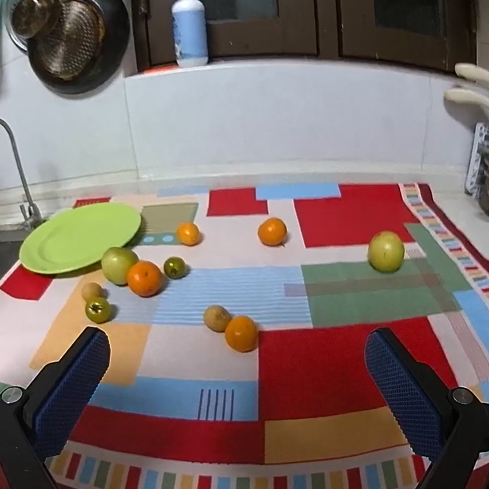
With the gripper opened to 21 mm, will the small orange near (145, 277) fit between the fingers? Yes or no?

no

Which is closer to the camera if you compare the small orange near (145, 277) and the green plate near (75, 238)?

the small orange

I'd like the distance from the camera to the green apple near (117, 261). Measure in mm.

356 mm

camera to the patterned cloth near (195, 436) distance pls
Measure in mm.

206 mm

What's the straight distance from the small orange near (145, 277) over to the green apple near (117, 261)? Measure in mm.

46 mm

